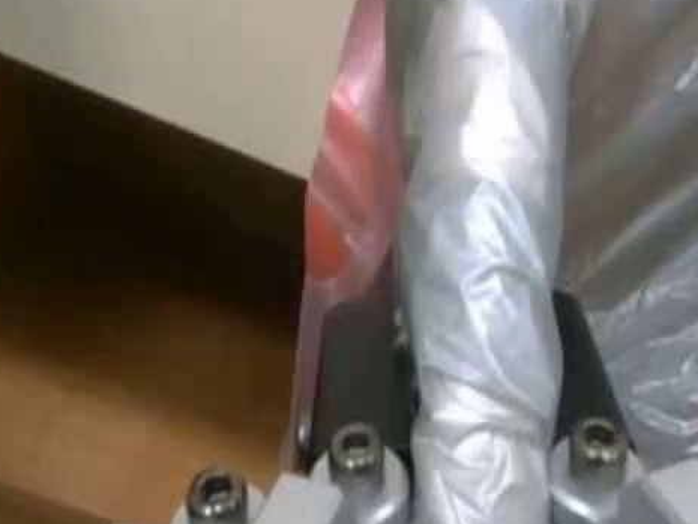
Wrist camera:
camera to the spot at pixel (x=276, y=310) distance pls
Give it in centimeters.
66.9 centimeters

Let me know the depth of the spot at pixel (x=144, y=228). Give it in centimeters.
68.6 centimeters

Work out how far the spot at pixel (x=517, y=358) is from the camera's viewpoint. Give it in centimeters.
10.1 centimeters

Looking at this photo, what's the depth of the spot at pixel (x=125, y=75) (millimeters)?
351 millimeters

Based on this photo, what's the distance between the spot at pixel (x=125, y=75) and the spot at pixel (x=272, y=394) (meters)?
0.293 meters

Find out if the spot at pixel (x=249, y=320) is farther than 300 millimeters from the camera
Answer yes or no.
yes

